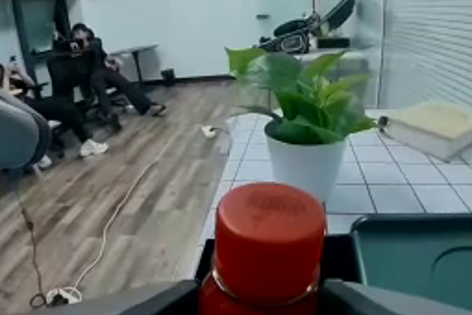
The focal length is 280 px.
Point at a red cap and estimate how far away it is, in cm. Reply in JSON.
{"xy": [271, 228], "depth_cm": 8.0}
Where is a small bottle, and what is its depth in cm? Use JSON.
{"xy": [260, 295], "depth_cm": 8.3}
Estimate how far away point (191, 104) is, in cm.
361.2
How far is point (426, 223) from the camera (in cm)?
21.4
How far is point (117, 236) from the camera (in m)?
1.423
